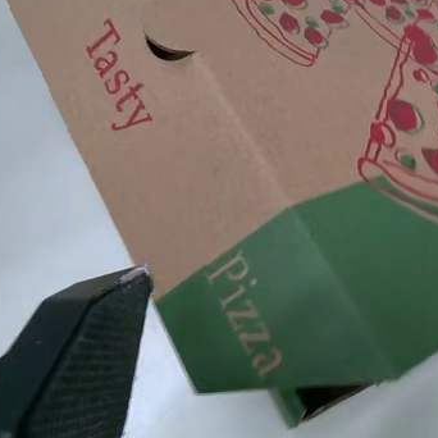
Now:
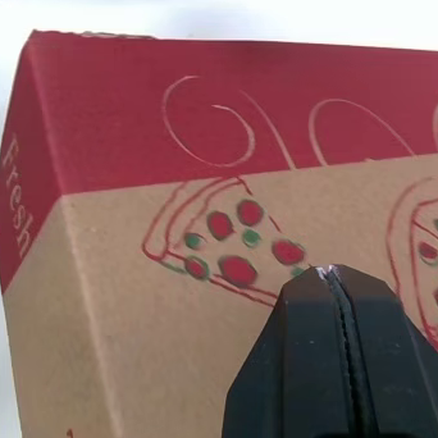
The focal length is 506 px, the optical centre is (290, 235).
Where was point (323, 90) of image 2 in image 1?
out of view
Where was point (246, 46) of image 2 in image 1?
out of view
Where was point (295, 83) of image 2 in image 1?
out of view
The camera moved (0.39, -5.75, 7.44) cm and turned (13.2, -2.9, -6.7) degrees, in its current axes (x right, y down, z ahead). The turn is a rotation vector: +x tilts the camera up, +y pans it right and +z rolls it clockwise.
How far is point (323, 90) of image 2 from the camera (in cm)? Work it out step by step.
Same point in image 1: out of view, so can't triangulate
Depth by eye ≈ 14.8 cm
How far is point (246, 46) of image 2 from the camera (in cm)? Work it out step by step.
Same point in image 1: out of view, so can't triangulate
Depth by eye ≈ 14.3 cm
